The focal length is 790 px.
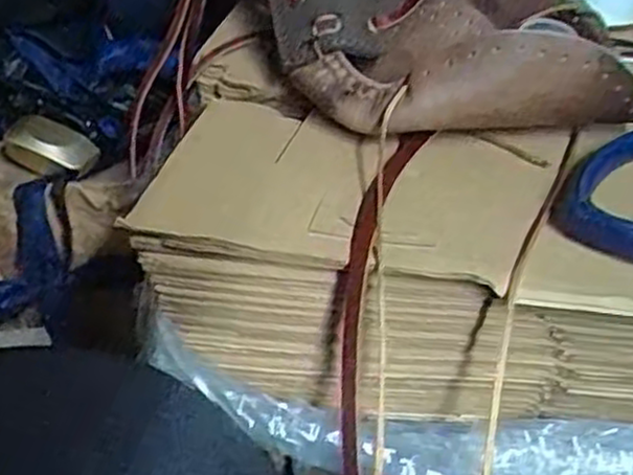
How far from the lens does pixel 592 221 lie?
0.222 metres

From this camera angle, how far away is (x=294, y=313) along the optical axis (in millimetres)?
239

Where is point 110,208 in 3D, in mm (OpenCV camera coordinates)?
(-111, -16, 433)

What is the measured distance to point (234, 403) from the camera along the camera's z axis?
229mm

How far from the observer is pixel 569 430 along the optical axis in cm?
22.0

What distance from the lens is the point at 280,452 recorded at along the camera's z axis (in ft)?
0.753

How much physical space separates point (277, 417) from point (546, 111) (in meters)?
0.133

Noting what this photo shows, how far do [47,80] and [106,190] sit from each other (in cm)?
10.5

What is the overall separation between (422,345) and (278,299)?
4.5 centimetres

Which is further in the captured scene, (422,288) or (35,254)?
(35,254)

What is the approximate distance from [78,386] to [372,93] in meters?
0.135

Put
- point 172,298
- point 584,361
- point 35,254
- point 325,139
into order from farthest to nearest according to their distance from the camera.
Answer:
1. point 35,254
2. point 325,139
3. point 172,298
4. point 584,361

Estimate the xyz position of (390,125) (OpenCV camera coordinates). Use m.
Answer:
(0.025, -0.038, 0.268)

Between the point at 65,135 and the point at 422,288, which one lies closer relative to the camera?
the point at 422,288

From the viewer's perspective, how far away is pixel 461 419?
0.773 ft

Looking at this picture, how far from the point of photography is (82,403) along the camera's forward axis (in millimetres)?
229

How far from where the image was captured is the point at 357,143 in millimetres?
279

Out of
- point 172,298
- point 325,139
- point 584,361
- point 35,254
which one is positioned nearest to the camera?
point 584,361

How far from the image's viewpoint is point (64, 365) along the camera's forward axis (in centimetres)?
23.1

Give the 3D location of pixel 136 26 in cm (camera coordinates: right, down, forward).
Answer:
(-10.6, -12.5, 47.5)

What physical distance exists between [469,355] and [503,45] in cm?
9.5

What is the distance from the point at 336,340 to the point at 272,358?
0.80 inches

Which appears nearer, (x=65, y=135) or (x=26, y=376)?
(x=26, y=376)
